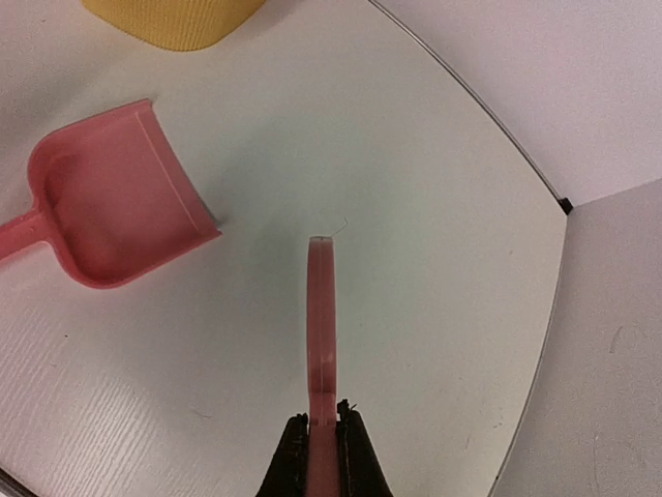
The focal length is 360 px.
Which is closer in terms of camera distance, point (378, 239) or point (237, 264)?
point (237, 264)

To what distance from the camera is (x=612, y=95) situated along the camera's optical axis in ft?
1.269

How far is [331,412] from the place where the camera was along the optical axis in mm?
88

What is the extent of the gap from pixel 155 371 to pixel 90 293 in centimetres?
7.9

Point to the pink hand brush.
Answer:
(321,321)

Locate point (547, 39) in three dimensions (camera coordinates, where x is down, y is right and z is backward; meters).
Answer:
(-0.307, 0.329, -0.388)

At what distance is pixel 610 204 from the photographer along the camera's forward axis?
511 mm

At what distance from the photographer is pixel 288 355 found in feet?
0.956

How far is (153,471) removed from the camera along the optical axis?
0.221 m

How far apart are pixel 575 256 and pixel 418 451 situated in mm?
453

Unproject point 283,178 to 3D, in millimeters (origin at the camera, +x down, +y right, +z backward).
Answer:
(-66, -37, -325)

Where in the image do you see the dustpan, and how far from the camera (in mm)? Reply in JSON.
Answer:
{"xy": [114, 197], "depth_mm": 253}

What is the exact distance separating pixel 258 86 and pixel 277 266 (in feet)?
0.608

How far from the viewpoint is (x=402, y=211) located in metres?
0.380

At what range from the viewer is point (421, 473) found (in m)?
0.322

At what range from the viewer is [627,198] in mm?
480

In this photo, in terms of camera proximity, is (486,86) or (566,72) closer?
(566,72)

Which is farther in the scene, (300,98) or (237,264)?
(300,98)

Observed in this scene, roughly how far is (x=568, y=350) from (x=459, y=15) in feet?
1.760
